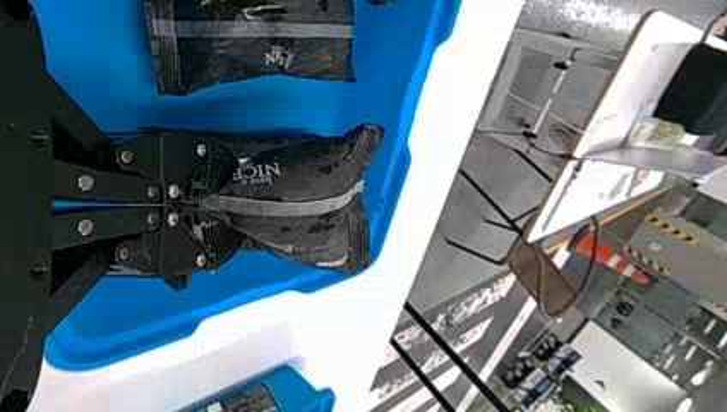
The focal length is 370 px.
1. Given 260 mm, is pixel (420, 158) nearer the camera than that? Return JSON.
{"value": false}
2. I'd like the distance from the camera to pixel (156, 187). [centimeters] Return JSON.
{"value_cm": 13.8}
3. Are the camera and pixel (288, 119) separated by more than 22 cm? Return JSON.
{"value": true}
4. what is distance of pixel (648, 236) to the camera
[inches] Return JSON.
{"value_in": 263.6}
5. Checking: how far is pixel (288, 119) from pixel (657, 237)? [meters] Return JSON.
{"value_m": 8.315}
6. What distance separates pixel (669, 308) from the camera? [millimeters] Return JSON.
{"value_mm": 8625}
